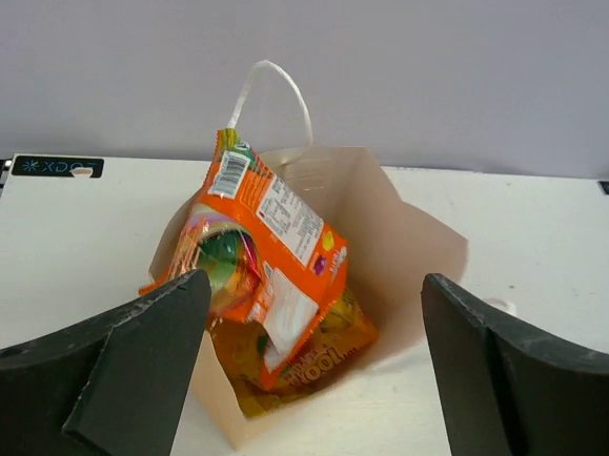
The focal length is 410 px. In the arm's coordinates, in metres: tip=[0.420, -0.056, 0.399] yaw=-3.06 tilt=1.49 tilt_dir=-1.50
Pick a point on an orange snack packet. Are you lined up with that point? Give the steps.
Orange snack packet: pixel (267, 263)
Where the gripper would land if lowered vertically: (247, 438)
Error right in the picture ≈ -0.012 m (measured in the arm's xy plane; from this camera angle, the point appears right of the landing spot)
Error up in the picture ≈ 0.066 m
Picture right, in the arm's axes = (cos(yaw), sin(yaw)) = (cos(-3.06), sin(-3.06)) = (-0.997, -0.082)
Picture up, in the arm's axes = (-sin(yaw), cos(yaw)) = (0.082, -0.997)
Move = error right × picture right + error up × picture up = -0.012 × (-0.997, -0.082) + 0.066 × (0.082, -0.997) = (0.017, -0.065) m
Goal = tip + move = (0.420, -0.056) + (0.017, -0.065) = (0.437, -0.121) m
Distance to move = √(0.017² + (-0.065)²) = 0.067 m
Lined up (within 0.02 m)? 0.067 ≥ 0.02, so no
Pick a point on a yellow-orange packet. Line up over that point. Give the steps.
Yellow-orange packet: pixel (310, 363)
Where the gripper would land if lowered vertically: (247, 438)
Error right in the picture ≈ 0.047 m
Error up in the picture ≈ 0.051 m
Picture right, in the arm's axes = (cos(yaw), sin(yaw)) = (cos(-3.06), sin(-3.06)) = (-0.997, -0.082)
Picture up, in the arm's axes = (-sin(yaw), cos(yaw)) = (0.082, -0.997)
Move = error right × picture right + error up × picture up = 0.047 × (-0.997, -0.082) + 0.051 × (0.082, -0.997) = (-0.043, -0.055) m
Goal = tip + move = (0.420, -0.056) + (-0.043, -0.055) = (0.377, -0.111) m
Distance to move = √((-0.043)² + (-0.055)²) = 0.070 m
Lined up to begin with (within 0.02 m)? 0.070 ≥ 0.02, so no
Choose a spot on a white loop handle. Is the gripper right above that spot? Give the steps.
White loop handle: pixel (273, 84)
Where the gripper would land if lowered vertically: (247, 438)
Error right in the picture ≈ -0.024 m (measured in the arm's xy plane; from this camera angle, the point appears right of the landing spot)
Error up in the picture ≈ 0.385 m
Picture right, in the arm's axes = (cos(yaw), sin(yaw)) = (cos(-3.06), sin(-3.06)) = (-0.997, -0.082)
Picture up, in the arm's axes = (-sin(yaw), cos(yaw)) = (0.082, -0.997)
Move = error right × picture right + error up × picture up = -0.024 × (-0.997, -0.082) + 0.385 × (0.082, -0.997) = (0.055, -0.382) m
Goal = tip + move = (0.420, -0.056) + (0.055, -0.382) = (0.475, -0.438) m
Distance to move = √(0.055² + (-0.382)²) = 0.386 m
Lined up (within 0.02 m)? 0.386 ≥ 0.02, so no
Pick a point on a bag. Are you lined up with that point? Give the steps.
Bag: pixel (394, 225)
Where the gripper would land if lowered vertically: (247, 438)
Error right in the picture ≈ 0.095 m
Error up in the picture ≈ 0.138 m
Picture right, in the arm's axes = (cos(yaw), sin(yaw)) = (cos(-3.06), sin(-3.06)) = (-0.997, -0.082)
Picture up, in the arm's axes = (-sin(yaw), cos(yaw)) = (0.082, -0.997)
Move = error right × picture right + error up × picture up = 0.095 × (-0.997, -0.082) + 0.138 × (0.082, -0.997) = (-0.083, -0.145) m
Goal = tip + move = (0.420, -0.056) + (-0.083, -0.145) = (0.337, -0.201) m
Distance to move = √((-0.083)² + (-0.145)²) = 0.167 m
Lined up (within 0.02 m)? 0.167 ≥ 0.02, so no
